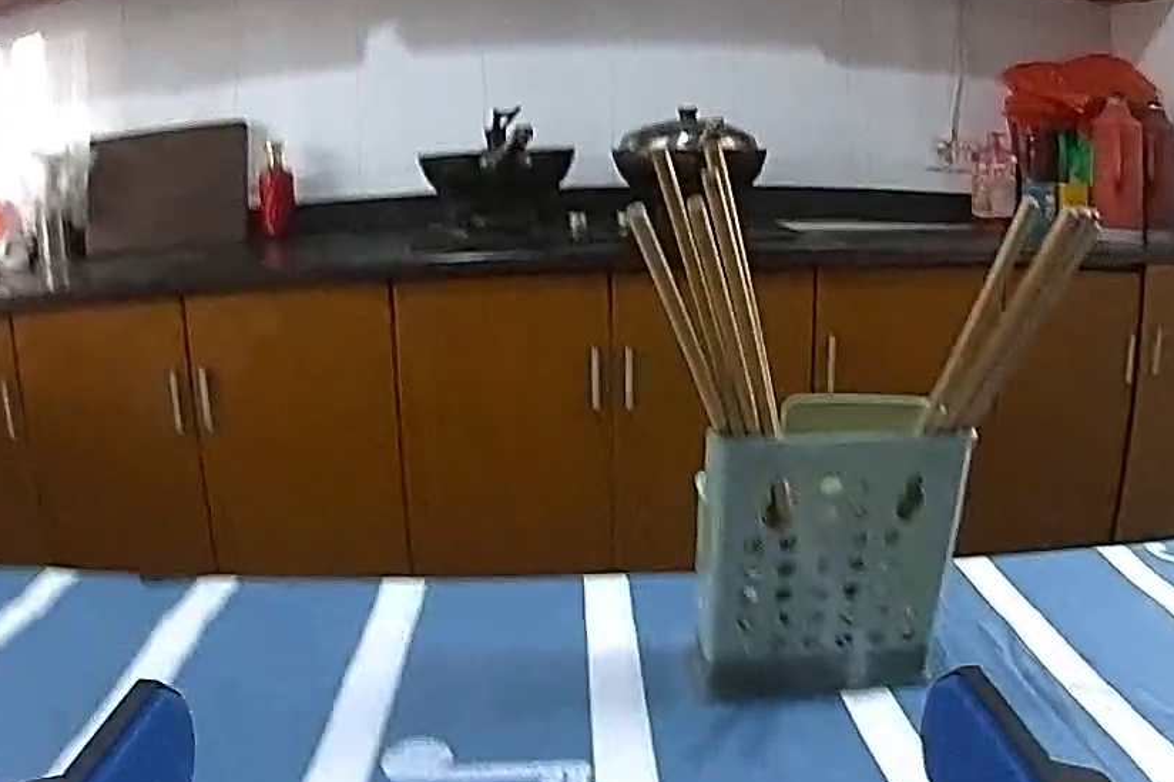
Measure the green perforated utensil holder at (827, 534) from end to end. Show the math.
Real size ≈ 15.8 cm
Opposite edges: (834, 396), (834, 690)
Apparent size = 690 - 396 = 294 px
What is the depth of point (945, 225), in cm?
212.7
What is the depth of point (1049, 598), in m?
0.526
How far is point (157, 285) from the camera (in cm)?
146.8
